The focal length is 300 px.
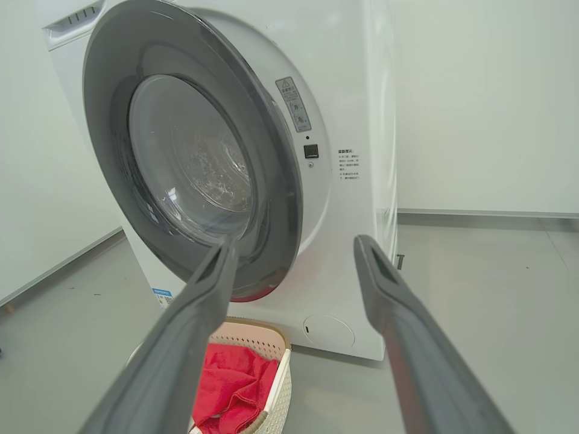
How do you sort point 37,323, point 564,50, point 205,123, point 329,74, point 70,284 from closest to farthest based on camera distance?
point 329,74 < point 205,123 < point 564,50 < point 37,323 < point 70,284

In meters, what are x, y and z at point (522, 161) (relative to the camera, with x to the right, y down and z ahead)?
(0.711, -0.171, 0.909)

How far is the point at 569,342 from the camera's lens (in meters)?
0.599

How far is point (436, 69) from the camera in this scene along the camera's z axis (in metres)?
0.897

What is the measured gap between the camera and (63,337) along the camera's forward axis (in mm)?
885

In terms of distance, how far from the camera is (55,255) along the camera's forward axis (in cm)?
123.1

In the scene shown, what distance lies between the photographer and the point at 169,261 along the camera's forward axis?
2.039 ft

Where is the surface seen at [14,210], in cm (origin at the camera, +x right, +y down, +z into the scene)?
(-107.2, -2.7, 109.7)

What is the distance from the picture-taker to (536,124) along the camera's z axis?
85.8cm

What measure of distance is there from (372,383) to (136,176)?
651 mm

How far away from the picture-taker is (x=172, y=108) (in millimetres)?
527

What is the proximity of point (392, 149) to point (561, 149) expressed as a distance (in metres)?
0.550

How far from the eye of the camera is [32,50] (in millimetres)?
1129

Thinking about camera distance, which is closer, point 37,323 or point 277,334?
point 277,334

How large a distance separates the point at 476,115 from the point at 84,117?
102.9cm

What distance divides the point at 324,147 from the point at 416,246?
28.78 inches

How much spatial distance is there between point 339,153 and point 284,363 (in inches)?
14.12

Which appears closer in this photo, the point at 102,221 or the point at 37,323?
the point at 37,323

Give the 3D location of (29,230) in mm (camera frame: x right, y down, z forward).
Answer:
(-1055, 53, 1146)

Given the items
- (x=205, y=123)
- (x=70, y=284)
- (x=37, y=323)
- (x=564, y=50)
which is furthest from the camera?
(x=70, y=284)

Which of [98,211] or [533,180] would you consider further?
[98,211]

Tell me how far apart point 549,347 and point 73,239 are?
170.2 cm

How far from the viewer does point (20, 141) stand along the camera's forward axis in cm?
111.4
